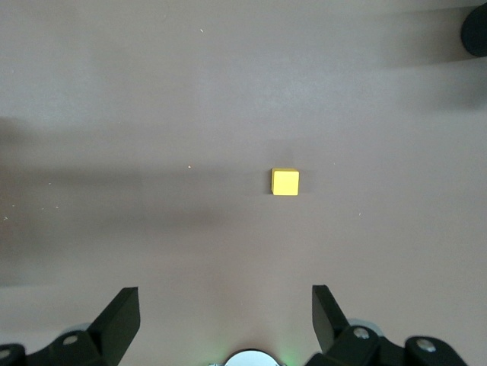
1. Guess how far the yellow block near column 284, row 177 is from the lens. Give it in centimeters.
roughly 59.2 cm
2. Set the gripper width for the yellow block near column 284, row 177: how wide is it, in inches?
roughly 2.1 in
